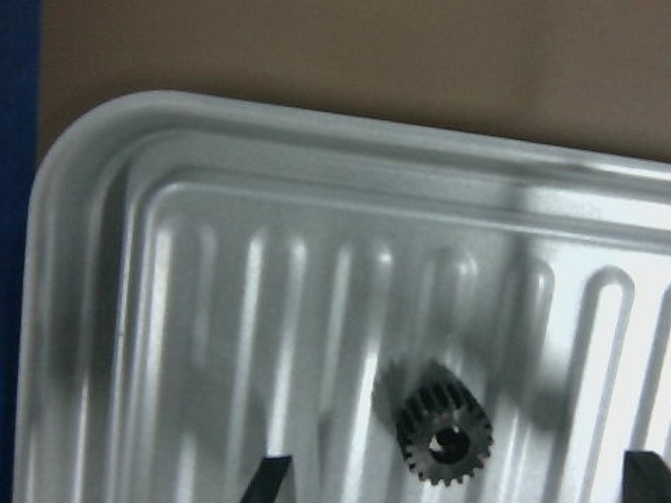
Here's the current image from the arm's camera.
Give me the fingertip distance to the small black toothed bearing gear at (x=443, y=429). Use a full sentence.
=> The Euclidean distance from the gripper fingertips to the small black toothed bearing gear at (x=443, y=429) is 0.6in.
